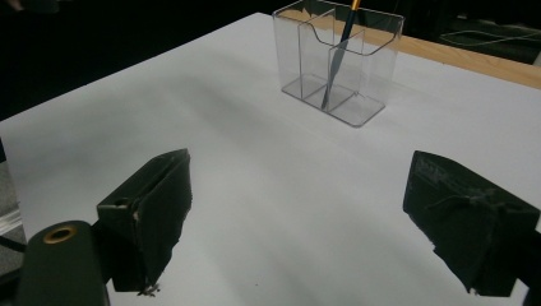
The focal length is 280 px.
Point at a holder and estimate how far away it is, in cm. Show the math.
Position in the image: (313, 52)
Endpoints: (277, 51), (391, 74)
Size in pixels = √((391 - 277)² + (74 - 51)²) = 116 px
Real size ≈ 13.2 cm
Depth = focal length × real size / size in pixels = 280 × 13.2 / 116 = 31.9 cm
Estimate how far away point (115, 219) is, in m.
0.063
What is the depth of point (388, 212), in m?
0.229
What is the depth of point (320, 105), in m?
0.329
